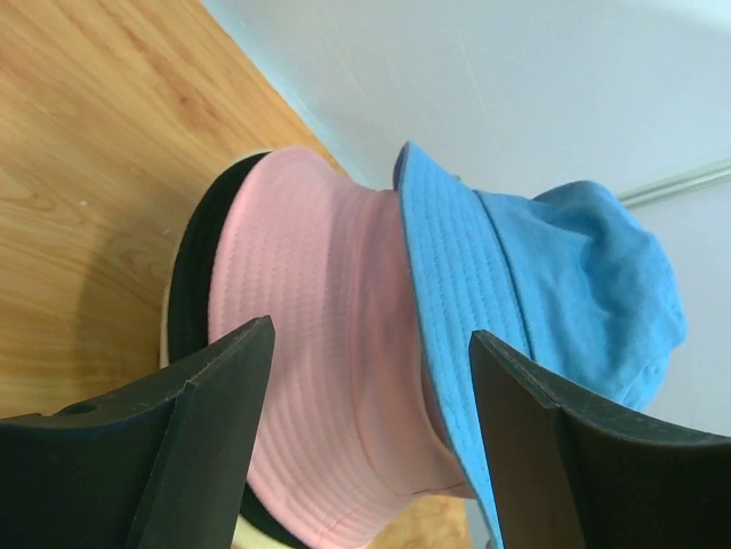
After turning the printed photo 180 degrees, which side of the blue hat @ column 556, row 271 is the pink hat @ column 311, row 254 on, left or right?
right
Horizontally in the camera view, the space between the blue hat @ column 556, row 271 and the pink hat @ column 311, row 254 lies on which side of the blue hat @ column 556, row 271, right or left?
left
